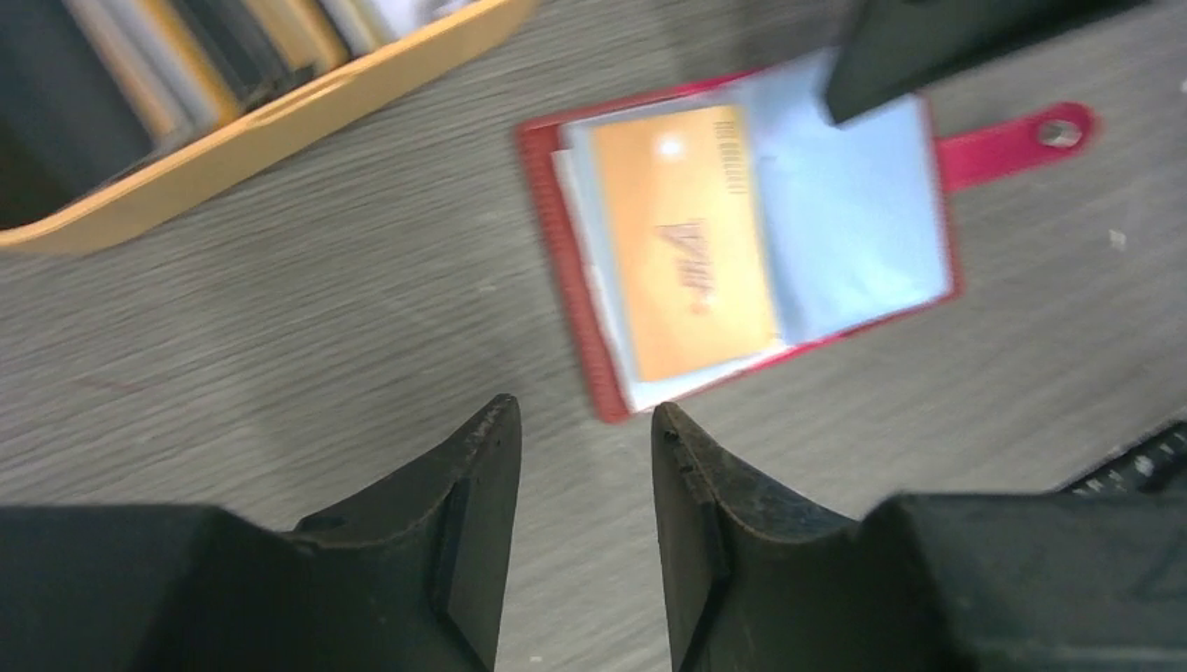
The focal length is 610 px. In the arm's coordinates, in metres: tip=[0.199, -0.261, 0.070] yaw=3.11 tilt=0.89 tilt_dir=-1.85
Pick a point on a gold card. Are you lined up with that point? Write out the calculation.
Gold card: pixel (673, 157)
Going straight down, the gripper lands at: (536, 388)
Offset right in the image ≈ 0.044 m
Offset up in the image ≈ 0.077 m
Image right, in the arm's axes = (cos(yaw), sin(yaw)) = (cos(3.11), sin(3.11)) = (-1.000, 0.032)
Image up, in the arm's axes = (-sin(yaw), cos(yaw)) = (-0.032, -1.000)
Move = offset right · image right + offset up · image up = 0.044 · (-1.000, 0.032) + 0.077 · (-0.032, -1.000) = (-0.046, -0.076) m
Target = tip + move = (0.199, -0.261) + (-0.046, -0.076) = (0.153, -0.337) m
Distance to move = √((-0.046)² + (-0.076)²) = 0.089 m
Lined up (within 0.02 m)? 0.089 ≥ 0.02, so no
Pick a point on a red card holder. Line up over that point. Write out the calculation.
Red card holder: pixel (1000, 150)
Going straight down, the gripper lands at: (536, 388)
Offset right in the image ≈ 0.180 m
Offset up in the image ≈ 0.091 m
Image right, in the arm's axes = (cos(yaw), sin(yaw)) = (cos(3.11), sin(3.11)) = (-1.000, 0.032)
Image up, in the arm's axes = (-sin(yaw), cos(yaw)) = (-0.032, -1.000)
Move = offset right · image right + offset up · image up = 0.180 · (-1.000, 0.032) + 0.091 · (-0.032, -1.000) = (-0.183, -0.085) m
Target = tip + move = (0.199, -0.261) + (-0.183, -0.085) = (0.016, -0.346) m
Distance to move = √((-0.183)² + (-0.085)²) = 0.202 m
Already lined up (within 0.02 m)? 0.202 ≥ 0.02, so no
